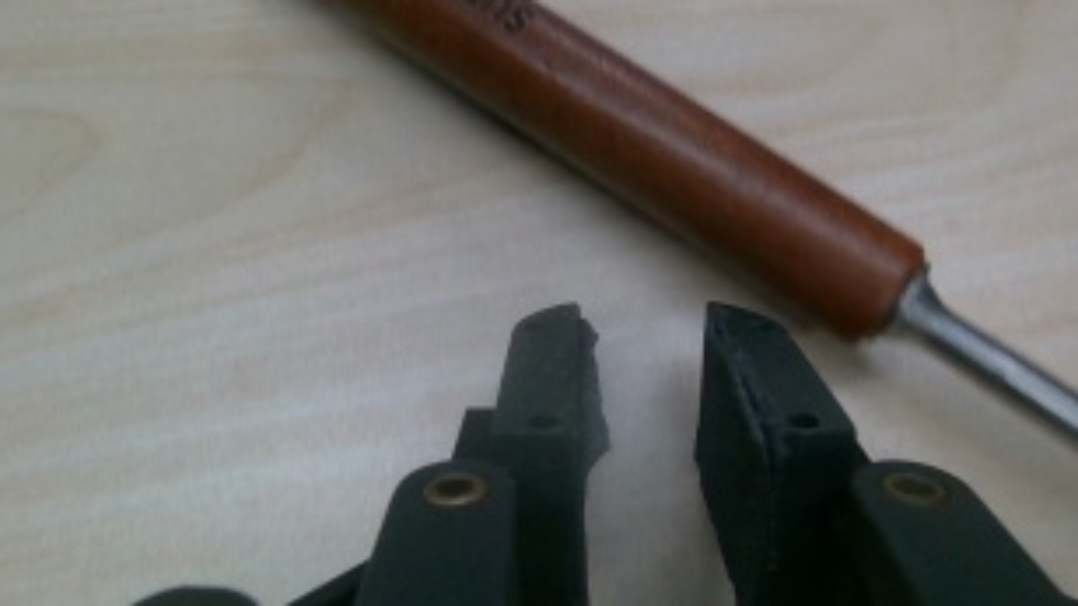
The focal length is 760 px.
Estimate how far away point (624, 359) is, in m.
0.116
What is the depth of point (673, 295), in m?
0.119
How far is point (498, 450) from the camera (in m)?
0.069
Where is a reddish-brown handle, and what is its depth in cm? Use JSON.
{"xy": [551, 82], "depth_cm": 10.5}
